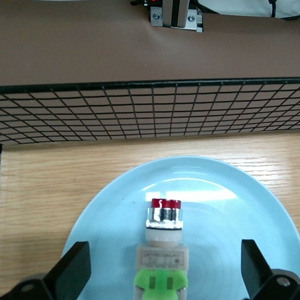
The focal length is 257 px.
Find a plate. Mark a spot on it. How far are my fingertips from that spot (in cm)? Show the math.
Where the fingertips would meet: pixel (167, 246), depth ≈ 16.4 cm
Plate: pixel (254, 206), depth ≈ 21.8 cm
Forward = object depth − fingertip depth = 21.8 − 16.4 = 5.4 cm
Right of the fingertips ≈ 7.1 cm
Down from the fingertips ≈ -1.4 cm
Total distance = √(forward² + right² + down²) = √(5.4² + 7.1² + (-1.4)²) = 9.0 cm
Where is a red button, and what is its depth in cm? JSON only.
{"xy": [162, 243], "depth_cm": 18.7}
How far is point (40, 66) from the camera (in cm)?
38.7
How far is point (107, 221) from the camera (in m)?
0.200
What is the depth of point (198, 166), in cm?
21.3
